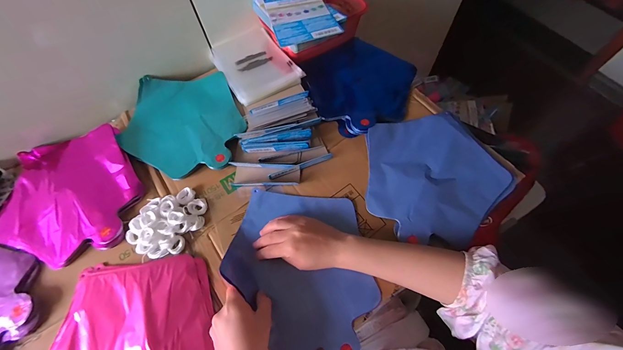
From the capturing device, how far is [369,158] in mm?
486

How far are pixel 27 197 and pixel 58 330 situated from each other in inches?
9.87

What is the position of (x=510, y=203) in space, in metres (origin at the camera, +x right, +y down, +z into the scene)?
(0.587, 0.083, 0.805)

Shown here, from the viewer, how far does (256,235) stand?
44.2cm

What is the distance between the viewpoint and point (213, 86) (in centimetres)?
56.0

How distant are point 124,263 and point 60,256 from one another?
104 mm

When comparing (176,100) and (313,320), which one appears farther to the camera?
(176,100)

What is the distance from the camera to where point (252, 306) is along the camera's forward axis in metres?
0.354

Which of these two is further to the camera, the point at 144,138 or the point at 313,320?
the point at 144,138

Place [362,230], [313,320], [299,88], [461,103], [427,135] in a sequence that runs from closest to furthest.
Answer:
[313,320] < [362,230] < [427,135] < [299,88] < [461,103]

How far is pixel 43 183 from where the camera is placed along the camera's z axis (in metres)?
0.495

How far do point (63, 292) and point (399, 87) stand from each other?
68.1cm

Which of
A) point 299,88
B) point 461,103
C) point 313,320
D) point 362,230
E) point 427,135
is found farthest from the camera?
point 461,103

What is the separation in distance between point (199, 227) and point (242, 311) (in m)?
0.165

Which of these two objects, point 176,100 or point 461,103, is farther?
point 461,103

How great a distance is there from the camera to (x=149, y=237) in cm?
41.4

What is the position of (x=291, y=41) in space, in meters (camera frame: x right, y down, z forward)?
(-0.035, -0.233, 0.476)

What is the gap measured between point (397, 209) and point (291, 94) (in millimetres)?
309

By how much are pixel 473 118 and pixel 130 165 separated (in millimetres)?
908

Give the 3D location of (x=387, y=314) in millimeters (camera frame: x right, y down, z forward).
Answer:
(146, 269, 528)

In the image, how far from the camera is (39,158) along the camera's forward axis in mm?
512

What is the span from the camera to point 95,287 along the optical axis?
0.399 m

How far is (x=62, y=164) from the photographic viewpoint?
50.7 centimetres
